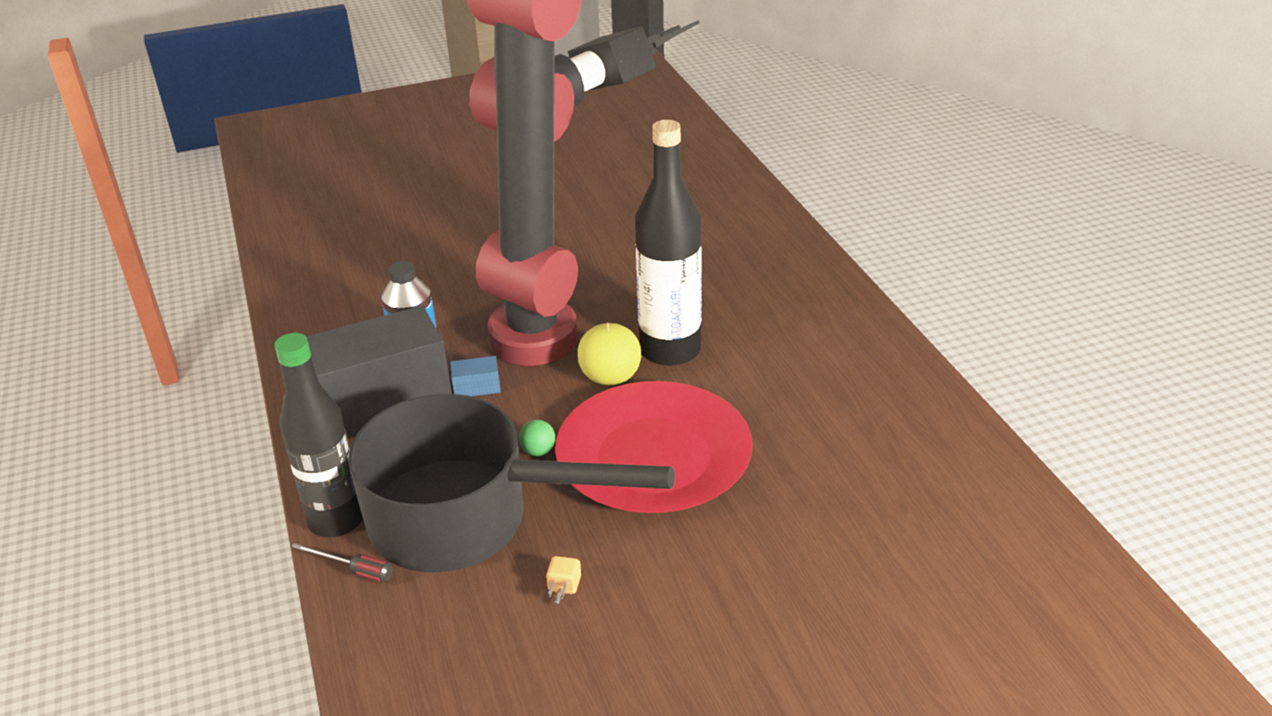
Operator: How far off is the pot @ column 452, row 466 from whoever took this picture, in meters? Answer in JSON.
Robot: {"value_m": 1.33}
Operator: I'd like the distance from the camera to the bottle @ column 669, row 257. Give it in meters. Answer in JSON.
Robot: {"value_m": 1.37}
Operator: Need depth of the ball @ column 536, row 437 from the camera. Give it in meters. Answer in JSON.
Robot: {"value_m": 1.32}
Operator: Find the distance between pixel column 326, row 707 and the camera. Give it in meters. Answer in JSON.
Robot: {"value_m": 1.08}
Operator: i need the depth for pixel column 1172, row 613
Give it in meters. Answer in JSON.
Robot: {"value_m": 1.14}
Operator: Could you estimate how far pixel column 1152, row 49 is from the camera, in meters? Answer in JSON.
Robot: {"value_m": 3.41}
Operator: how far between the ball @ column 536, row 437 and the pot @ column 452, row 466
Give it in meters. Answer in JSON.
Robot: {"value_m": 0.10}
Operator: From the camera, how far is pixel column 513, row 447, in meters? Answer in JSON.
Robot: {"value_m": 1.25}
